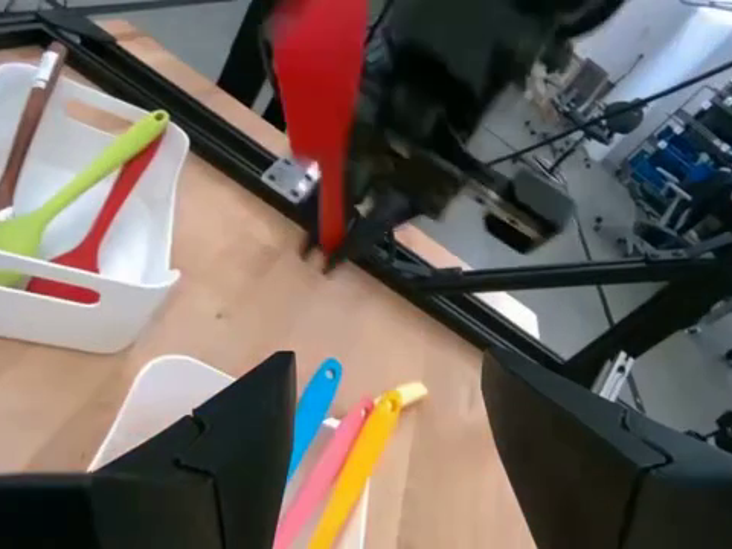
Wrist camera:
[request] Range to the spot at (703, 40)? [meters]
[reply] That's 4.221 m.
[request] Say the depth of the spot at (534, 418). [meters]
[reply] About 0.082 m.
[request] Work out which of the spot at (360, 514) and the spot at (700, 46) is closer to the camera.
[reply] The spot at (360, 514) sits closer.
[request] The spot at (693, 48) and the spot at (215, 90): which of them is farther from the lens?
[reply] The farther one is the spot at (693, 48).
